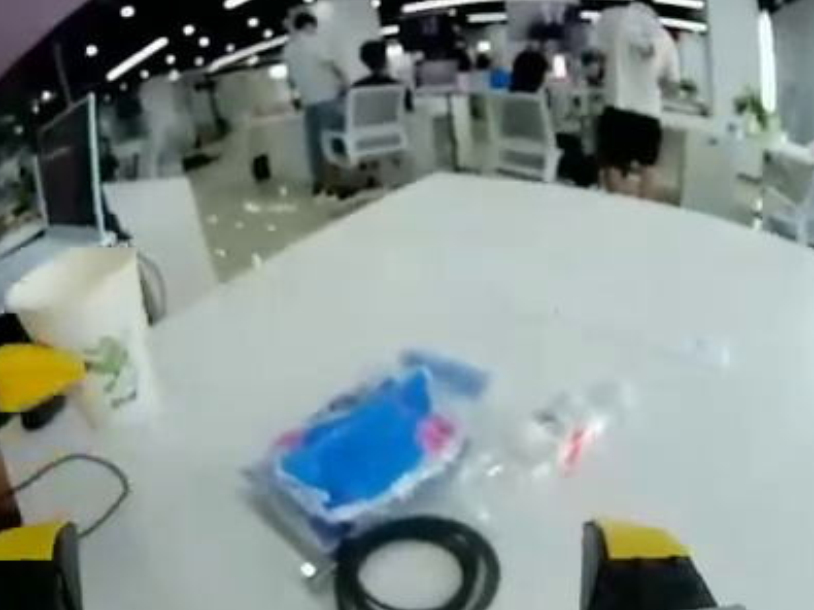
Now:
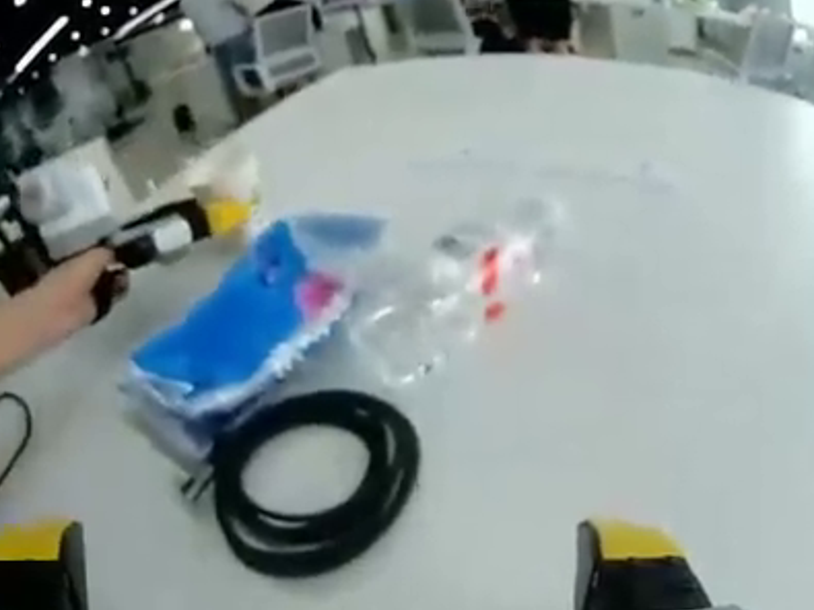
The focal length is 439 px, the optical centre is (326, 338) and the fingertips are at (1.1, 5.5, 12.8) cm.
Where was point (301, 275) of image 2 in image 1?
[425, 415]
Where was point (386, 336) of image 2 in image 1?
[489, 483]
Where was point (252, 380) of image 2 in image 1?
[379, 500]
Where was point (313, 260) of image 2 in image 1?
[436, 405]
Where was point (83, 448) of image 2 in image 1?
[197, 518]
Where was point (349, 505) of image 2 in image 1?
[444, 608]
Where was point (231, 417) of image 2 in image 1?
[355, 525]
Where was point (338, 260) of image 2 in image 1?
[453, 406]
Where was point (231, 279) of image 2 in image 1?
[368, 408]
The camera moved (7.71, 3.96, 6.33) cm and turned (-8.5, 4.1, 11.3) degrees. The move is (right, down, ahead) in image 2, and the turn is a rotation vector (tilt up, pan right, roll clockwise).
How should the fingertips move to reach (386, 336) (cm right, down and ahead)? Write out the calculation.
Match in image 1: (489, 483)
Lens distortion: too large to triangulate
Depth by eye: about 26.0 cm
Right of the camera = (x - centre x) * depth / focal length = (386 - 326) * 26.0 / 439 = 3.6 cm
Down from the camera = (y - centre y) * depth / focal length = (336 - 338) * 26.0 / 439 = -0.1 cm
Offset = (right, down, depth) - fingertips = (3.6, -0.1, 26.0) - (1.1, 5.5, 12.8) = (2.5, -5.6, 13.2) cm
Is that point where the fingertips would close? no
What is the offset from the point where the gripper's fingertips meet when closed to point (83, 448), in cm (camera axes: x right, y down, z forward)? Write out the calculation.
Match in image 1: (197, 518)
Lens distortion: too large to triangulate
Depth by eye: about 29.0 cm
Right of the camera: about -18.5 cm
Down from the camera: about 8.4 cm
Offset = (right, down, depth) - fingertips = (-18.5, 8.4, 29.0) - (1.1, 5.5, 12.8) = (-19.6, 2.9, 16.2) cm
Is that point where the fingertips would close? no
